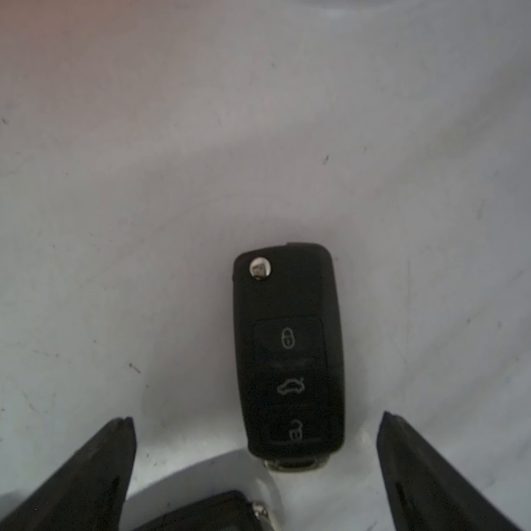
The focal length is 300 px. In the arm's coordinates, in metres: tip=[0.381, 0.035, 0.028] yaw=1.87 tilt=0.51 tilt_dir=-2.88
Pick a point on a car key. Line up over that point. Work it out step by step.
Car key: pixel (287, 353)
Going straight down, the gripper lands at: (257, 435)
Error right in the picture ≈ 0.009 m
Error up in the picture ≈ 0.026 m
Picture right, in the arm's axes = (cos(yaw), sin(yaw)) = (cos(1.87), sin(1.87)) = (-0.295, 0.956)
Picture up, in the arm's axes = (-sin(yaw), cos(yaw)) = (-0.956, -0.295)
Move = error right × picture right + error up × picture up = 0.009 × (-0.295, 0.956) + 0.026 × (-0.956, -0.295) = (-0.028, 0.001) m
New position = tip + move = (0.381, 0.035) + (-0.028, 0.001) = (0.353, 0.036) m
Length of the move = √((-0.028)² + 0.001²) = 0.028 m
Lined up to begin with (within 0.02 m)? 0.028 ≥ 0.02, so no
